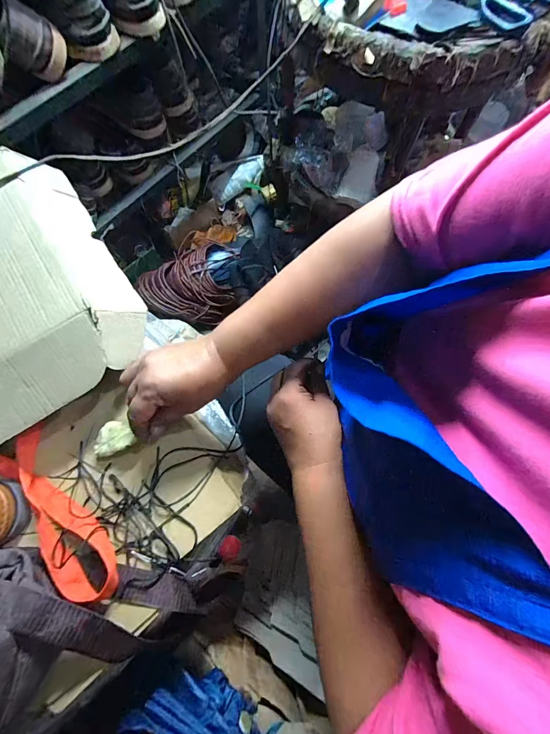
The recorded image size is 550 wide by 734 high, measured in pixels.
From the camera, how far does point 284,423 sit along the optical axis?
32.5 centimetres

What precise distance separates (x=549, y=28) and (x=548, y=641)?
701mm

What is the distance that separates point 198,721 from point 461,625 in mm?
326

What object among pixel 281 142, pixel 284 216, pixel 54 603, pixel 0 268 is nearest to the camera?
pixel 54 603

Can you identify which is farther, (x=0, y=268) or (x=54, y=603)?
(x=0, y=268)

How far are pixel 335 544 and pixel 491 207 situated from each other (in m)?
0.27

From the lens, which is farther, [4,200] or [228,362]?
[4,200]

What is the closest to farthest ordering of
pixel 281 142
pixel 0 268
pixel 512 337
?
pixel 512 337 < pixel 0 268 < pixel 281 142

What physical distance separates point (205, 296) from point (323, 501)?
67.0 cm

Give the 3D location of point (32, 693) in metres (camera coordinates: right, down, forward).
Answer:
(-0.201, 0.270, 0.269)

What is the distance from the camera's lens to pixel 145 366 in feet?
1.04

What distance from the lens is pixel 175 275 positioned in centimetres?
83.4

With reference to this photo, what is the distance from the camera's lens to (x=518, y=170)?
0.622ft

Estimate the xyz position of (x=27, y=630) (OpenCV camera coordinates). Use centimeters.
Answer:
(-20.1, 21.5, 26.5)

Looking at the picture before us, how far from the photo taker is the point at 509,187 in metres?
0.19

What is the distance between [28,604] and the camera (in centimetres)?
27.1

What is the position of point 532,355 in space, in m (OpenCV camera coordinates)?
(0.130, -0.006, 0.164)

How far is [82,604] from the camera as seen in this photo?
296 mm

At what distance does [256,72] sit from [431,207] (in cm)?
82.4

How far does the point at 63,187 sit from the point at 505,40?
1.953 ft

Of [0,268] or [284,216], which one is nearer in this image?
[0,268]

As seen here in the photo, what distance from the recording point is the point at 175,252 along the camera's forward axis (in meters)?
0.92

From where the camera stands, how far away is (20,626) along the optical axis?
0.26 metres
